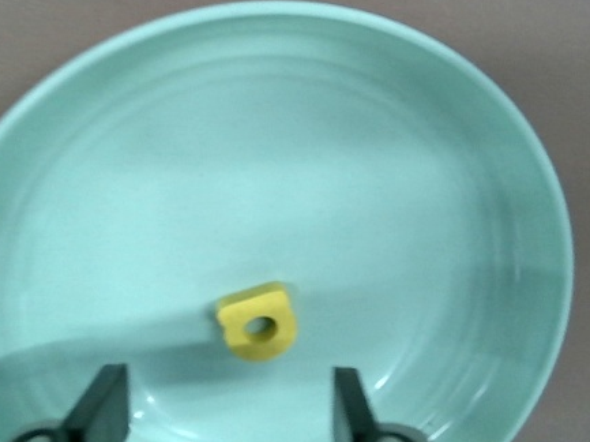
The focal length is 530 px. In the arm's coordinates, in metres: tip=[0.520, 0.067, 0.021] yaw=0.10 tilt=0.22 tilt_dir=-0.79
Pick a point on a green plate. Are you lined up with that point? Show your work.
Green plate: at (229, 148)
Where the gripper would land: (227, 355)
Offset right in the image ≈ 0.002 m
Offset up in the image ≈ 0.074 m
Image right, in the arm's axes = (cos(yaw), sin(yaw)) = (cos(0.10), sin(0.10)) = (0.995, 0.100)
Image up, in the arm's axes = (-sin(yaw), cos(yaw)) = (-0.100, 0.995)
Move = offset right × image right + offset up × image up = 0.002 × (0.995, 0.100) + 0.074 × (-0.100, 0.995) = (-0.005, 0.074) m
Target = tip + move = (0.520, 0.067) + (-0.005, 0.074) = (0.515, 0.141) m
Distance to move = √((-0.005)² + 0.074²) = 0.074 m
Lined up (within 0.02 m)? 0.074 ≥ 0.02, so no
